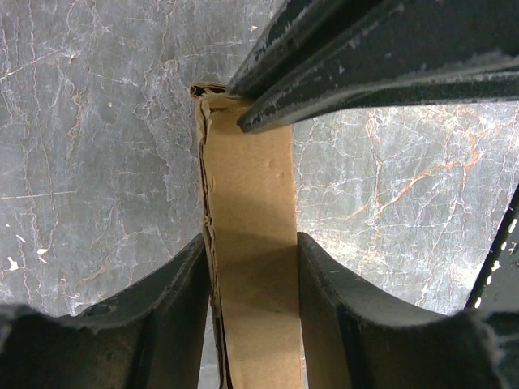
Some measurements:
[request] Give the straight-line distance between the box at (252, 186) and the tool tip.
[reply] 1.5 in
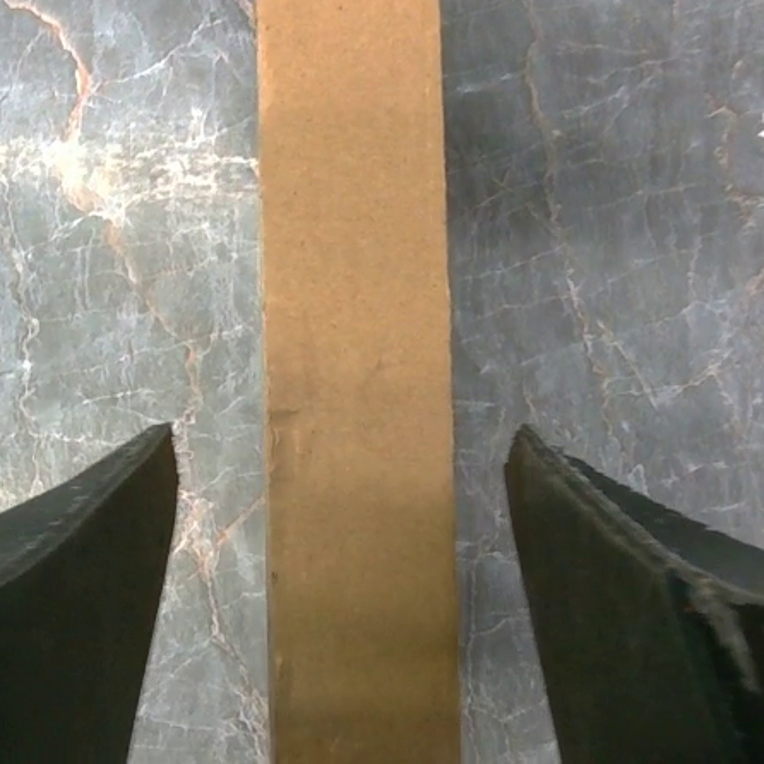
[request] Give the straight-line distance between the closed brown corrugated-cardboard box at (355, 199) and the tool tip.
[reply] 2.1 in
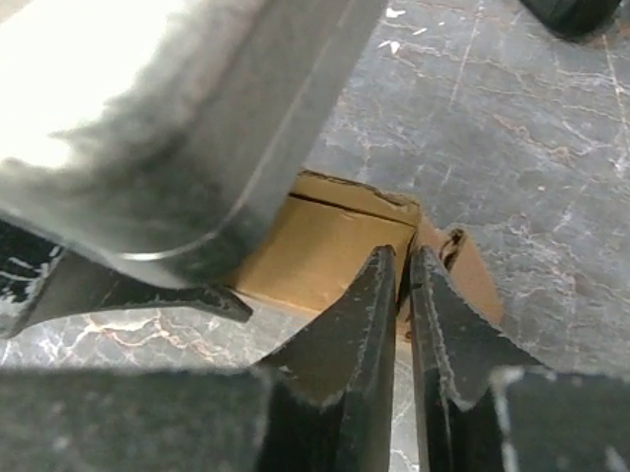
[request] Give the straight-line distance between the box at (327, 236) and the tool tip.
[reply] 1.0 in
